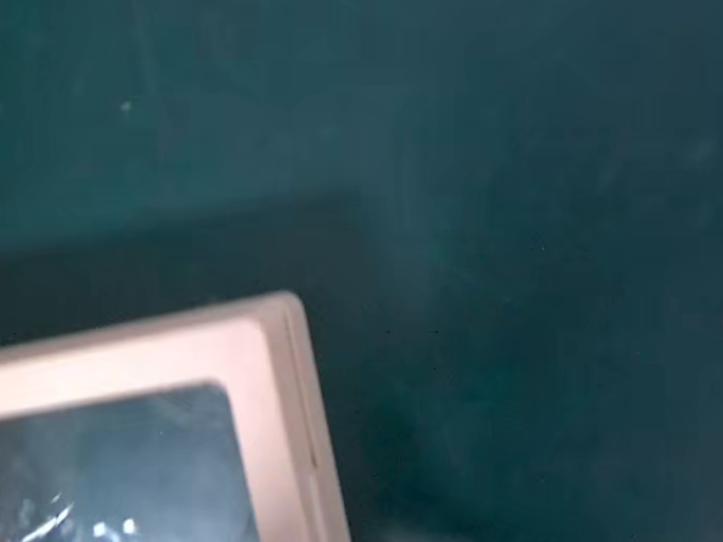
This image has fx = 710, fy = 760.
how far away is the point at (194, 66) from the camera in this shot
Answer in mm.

107 millimetres

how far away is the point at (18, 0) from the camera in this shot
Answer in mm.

110 millimetres

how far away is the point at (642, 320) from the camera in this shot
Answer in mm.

102 millimetres

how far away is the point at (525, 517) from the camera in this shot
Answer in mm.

107 millimetres

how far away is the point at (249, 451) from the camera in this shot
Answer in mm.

89 millimetres

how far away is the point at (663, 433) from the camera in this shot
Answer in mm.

103 millimetres

